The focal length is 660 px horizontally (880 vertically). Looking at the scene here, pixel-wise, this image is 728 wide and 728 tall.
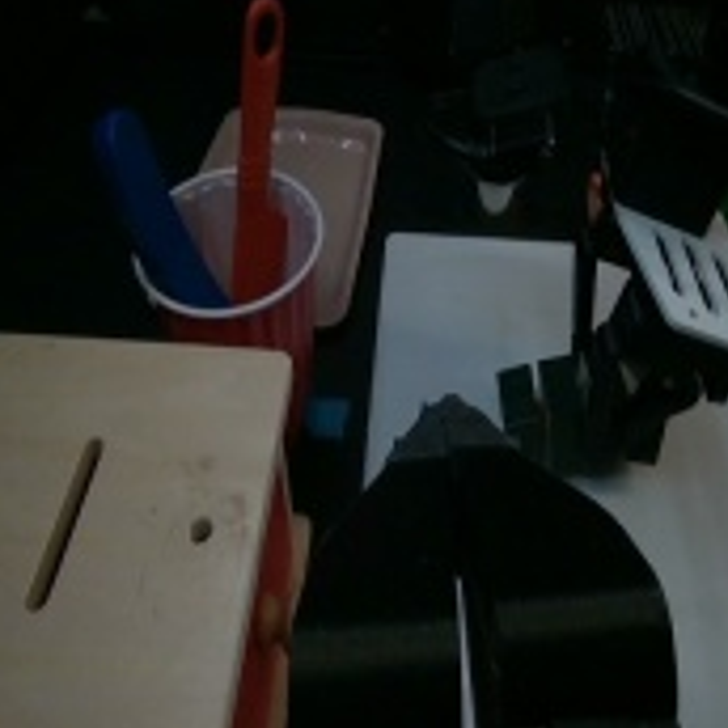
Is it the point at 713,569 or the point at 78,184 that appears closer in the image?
the point at 713,569

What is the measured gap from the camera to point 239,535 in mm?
226

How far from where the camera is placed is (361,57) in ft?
2.133

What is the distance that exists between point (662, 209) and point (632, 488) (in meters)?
0.124

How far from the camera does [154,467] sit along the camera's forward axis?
0.244 m

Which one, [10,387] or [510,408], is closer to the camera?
[10,387]

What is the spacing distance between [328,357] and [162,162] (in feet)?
0.807

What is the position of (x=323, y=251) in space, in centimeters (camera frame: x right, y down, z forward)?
(-2.8, -6.1, 47.3)

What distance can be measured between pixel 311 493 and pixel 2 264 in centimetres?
29.7

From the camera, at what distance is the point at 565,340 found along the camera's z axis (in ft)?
1.339

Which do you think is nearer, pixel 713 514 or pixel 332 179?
pixel 713 514

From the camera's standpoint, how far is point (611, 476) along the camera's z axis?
13.77 inches

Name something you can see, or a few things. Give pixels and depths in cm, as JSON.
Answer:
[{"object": "blue knife", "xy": [133, 201], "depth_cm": 27.8}]

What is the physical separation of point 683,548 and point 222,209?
27.5 cm

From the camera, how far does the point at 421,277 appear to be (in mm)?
449

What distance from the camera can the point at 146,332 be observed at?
451 millimetres

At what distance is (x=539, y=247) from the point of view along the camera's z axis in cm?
46.1

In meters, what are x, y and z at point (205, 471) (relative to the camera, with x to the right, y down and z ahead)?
(-0.056, 0.029, 0.241)
